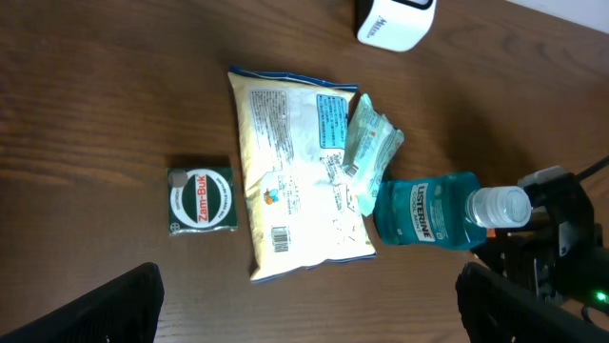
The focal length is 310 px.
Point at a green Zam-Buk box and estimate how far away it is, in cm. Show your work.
Position in the image: (202, 187)
Edge pixels: (170, 201), (235, 200)
Size in pixels = √((235 − 170)² + (201 − 200)²) = 65 px
Actual size ≈ 5.8 cm
Depth = focal length × actual size ÷ size in pixels = 310 × 5.8 ÷ 65 = 27.7 cm
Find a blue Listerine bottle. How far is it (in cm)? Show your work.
Position in the image: (439, 211)
Edge pixels: (452, 174), (452, 249)
Size in pixels = 249 − 174 = 75 px
Actual size ≈ 6.8 cm
Depth = focal length × actual size ÷ size in pixels = 310 × 6.8 ÷ 75 = 28.1 cm
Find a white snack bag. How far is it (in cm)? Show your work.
Position in the image: (303, 210)
Edge pixels: (292, 74), (313, 265)
Size in pixels = √((313 − 292)² + (265 − 74)²) = 192 px
Actual size ≈ 19.4 cm
Depth = focal length × actual size ÷ size in pixels = 310 × 19.4 ÷ 192 = 31.3 cm
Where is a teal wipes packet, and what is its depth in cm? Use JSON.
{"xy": [375, 139], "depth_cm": 36.1}
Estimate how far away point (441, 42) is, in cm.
47.2
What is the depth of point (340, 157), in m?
0.30
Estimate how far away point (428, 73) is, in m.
0.45
